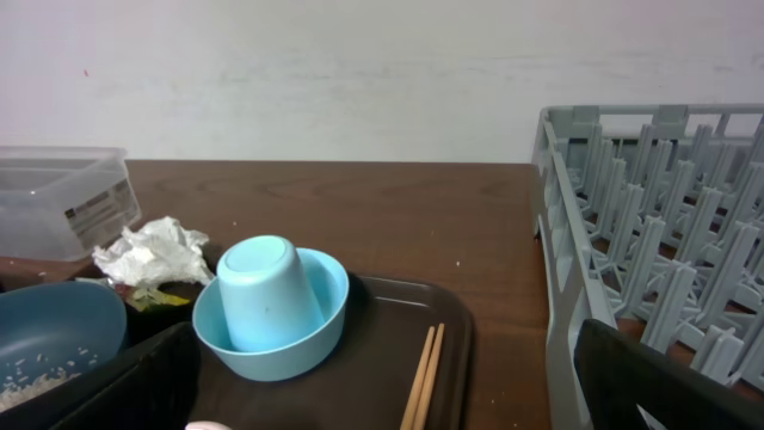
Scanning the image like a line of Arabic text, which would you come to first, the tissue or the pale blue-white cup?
The pale blue-white cup.
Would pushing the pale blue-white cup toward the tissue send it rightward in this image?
No.
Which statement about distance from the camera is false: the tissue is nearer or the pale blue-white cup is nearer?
The tissue is nearer.
